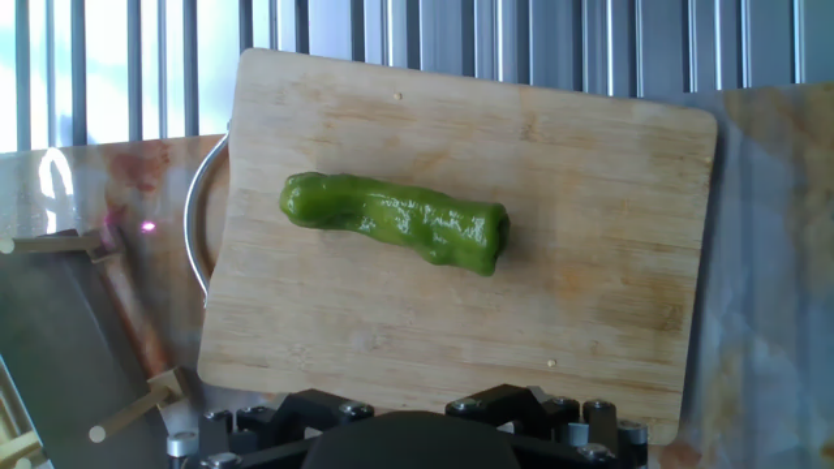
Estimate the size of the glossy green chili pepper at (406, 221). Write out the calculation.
Real size ~ 14.5 cm
Endpoints: (280, 195), (506, 242)
Apparent size = sqrt((506 - 280)**2 + (242 - 195)**2) = 231 px
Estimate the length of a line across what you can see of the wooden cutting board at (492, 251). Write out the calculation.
Real size ~ 32.7 cm
Endpoints: (227, 216), (695, 278)
Apparent size = sqrt((695 - 227)**2 + (278 - 216)**2) = 472 px
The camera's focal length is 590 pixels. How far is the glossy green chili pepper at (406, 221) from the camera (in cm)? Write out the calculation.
Depth = focal length * real size / apparent size = 590 * 14.5 / 231 = 37.0 cm
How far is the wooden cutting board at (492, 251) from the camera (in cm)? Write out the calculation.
Depth = focal length * real size / apparent size = 590 * 32.7 / 472 = 40.9 cm
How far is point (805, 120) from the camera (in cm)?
43.0
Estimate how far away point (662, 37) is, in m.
0.428
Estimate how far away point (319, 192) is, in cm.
36.8
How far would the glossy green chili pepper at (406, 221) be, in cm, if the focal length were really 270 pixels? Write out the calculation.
Depth = focal length * real size / apparent size = 270 * 14.5 / 231 = 16.9 cm
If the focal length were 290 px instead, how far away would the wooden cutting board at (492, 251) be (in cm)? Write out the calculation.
Depth = focal length * real size / apparent size = 290 * 32.7 / 472 = 20.1 cm
